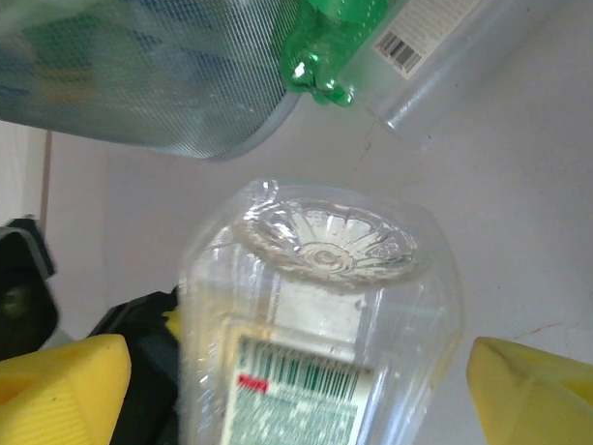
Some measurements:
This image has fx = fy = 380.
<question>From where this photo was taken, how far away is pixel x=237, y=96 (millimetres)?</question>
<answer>279 mm</answer>
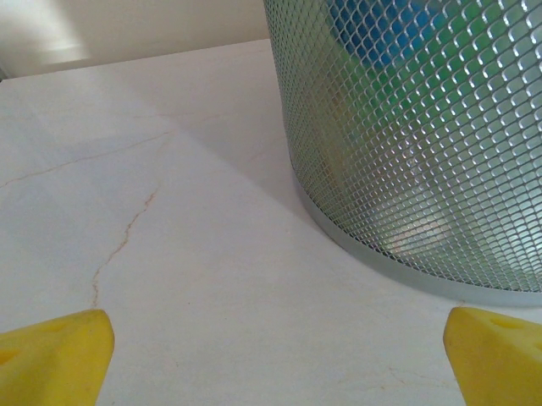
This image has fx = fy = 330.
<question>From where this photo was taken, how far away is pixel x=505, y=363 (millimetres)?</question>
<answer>71 mm</answer>
